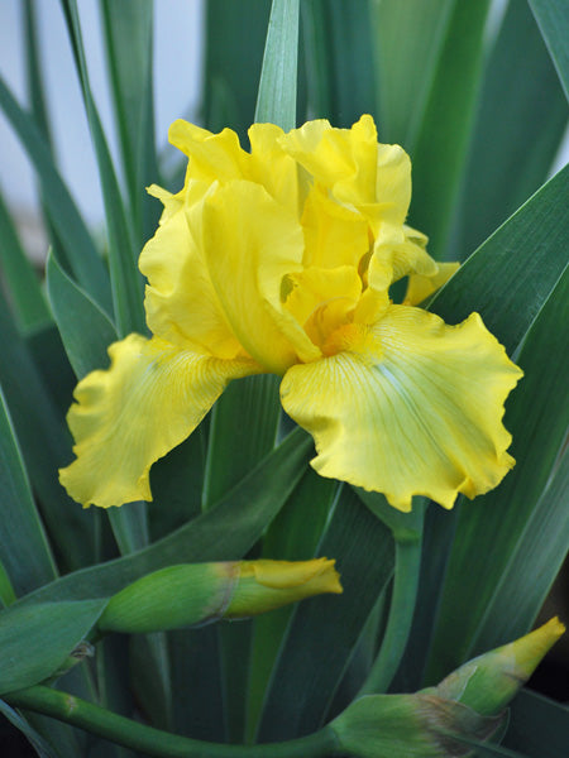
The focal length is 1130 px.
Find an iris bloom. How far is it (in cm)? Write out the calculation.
Location: (296, 321)
Edges: (140, 268), (512, 385)
Size in pixels = sqrt((512 - 140)^2 + (385 - 268)^2) = 390 px
Real size: about 9.8 cm
Depth = focal length * real size / size in pixels = 1130 * 9.8 / 390 = 28.4 cm
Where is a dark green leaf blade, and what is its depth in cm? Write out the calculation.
Location: (200, 531)
Edges: (20, 601), (311, 450)
Size in pixels = sqrt((311 - 20)^2 + (601 - 450)^2) = 328 px
Real size: about 9.7 cm
Depth = focal length * real size / size in pixels = 1130 * 9.7 / 328 = 33.4 cm
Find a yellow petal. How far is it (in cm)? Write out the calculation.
Location: (407, 407)
Edges: (281, 394), (501, 417)
Size in pixels = sqrt((501 - 281)^2 + (417 - 394)^2) = 221 px
Real size: about 5.3 cm
Depth = focal length * real size / size in pixels = 1130 * 5.3 / 221 = 27.1 cm
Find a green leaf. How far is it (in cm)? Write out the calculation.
Location: (221, 474)
Edges: (232, 737), (247, 378)
Size in pixels = sqrt((247 - 232)^2 + (737 - 378)^2) = 359 px
Real size: about 11.3 cm
Depth = focal length * real size / size in pixels = 1130 * 11.3 / 359 = 35.6 cm
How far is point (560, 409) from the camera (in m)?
0.336
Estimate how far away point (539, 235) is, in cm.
31.4
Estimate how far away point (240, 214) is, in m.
0.273
